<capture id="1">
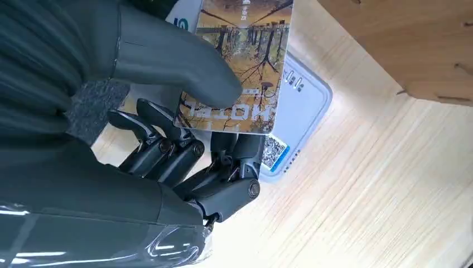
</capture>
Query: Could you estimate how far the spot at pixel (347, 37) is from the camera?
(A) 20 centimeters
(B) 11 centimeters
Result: A
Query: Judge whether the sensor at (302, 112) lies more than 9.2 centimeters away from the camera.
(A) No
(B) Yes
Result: B
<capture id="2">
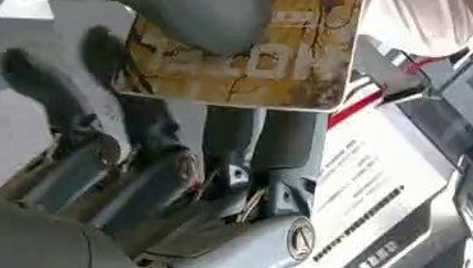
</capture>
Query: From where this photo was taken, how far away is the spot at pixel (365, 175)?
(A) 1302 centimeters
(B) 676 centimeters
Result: B
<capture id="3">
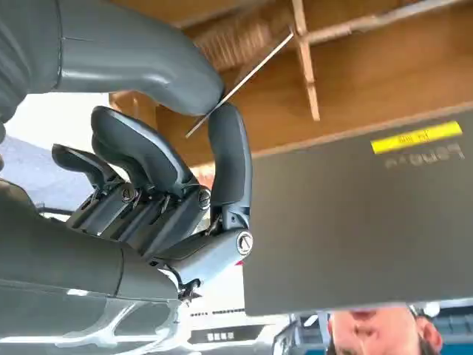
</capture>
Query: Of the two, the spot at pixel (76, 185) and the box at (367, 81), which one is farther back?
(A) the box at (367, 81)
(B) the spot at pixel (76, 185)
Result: B
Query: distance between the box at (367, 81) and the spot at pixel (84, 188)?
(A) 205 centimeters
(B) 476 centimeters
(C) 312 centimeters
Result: C
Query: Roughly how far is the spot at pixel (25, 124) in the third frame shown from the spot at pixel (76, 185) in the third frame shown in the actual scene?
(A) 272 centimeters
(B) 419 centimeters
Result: A
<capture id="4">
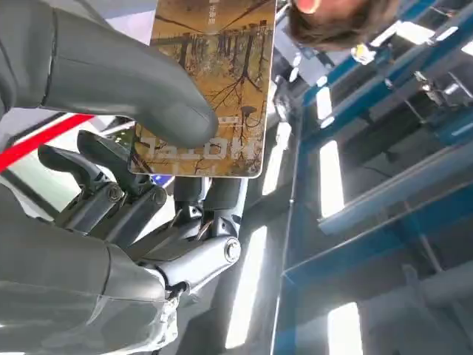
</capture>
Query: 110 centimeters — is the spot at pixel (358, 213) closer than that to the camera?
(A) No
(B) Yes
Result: A
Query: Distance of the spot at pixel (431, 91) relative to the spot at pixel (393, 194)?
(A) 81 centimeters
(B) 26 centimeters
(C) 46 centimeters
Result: A
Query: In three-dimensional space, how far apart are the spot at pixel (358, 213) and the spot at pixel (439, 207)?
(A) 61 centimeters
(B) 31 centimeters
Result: A
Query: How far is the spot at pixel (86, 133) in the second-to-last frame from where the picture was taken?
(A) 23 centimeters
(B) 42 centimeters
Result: B
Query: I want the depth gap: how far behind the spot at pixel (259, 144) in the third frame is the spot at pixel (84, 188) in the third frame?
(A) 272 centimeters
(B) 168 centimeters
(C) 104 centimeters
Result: A
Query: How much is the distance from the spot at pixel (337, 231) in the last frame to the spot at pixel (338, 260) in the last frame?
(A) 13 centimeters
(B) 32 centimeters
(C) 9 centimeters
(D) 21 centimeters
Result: B
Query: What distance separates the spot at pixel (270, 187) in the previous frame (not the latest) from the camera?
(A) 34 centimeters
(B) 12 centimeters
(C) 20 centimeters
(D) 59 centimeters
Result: A
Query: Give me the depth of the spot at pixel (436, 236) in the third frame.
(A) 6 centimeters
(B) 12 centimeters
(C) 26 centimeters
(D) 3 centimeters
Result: C
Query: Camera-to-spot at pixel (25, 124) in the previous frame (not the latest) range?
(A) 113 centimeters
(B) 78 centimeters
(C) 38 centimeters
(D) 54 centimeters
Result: C
